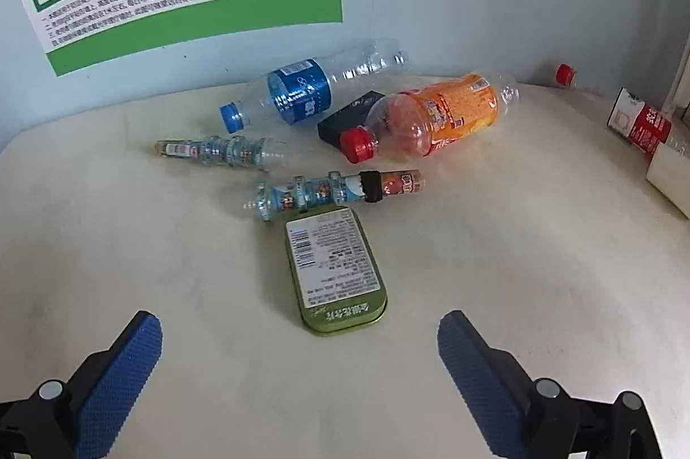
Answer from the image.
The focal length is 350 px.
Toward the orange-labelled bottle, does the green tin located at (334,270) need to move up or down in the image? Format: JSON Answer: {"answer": "up"}
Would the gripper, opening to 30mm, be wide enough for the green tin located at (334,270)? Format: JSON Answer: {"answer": false}
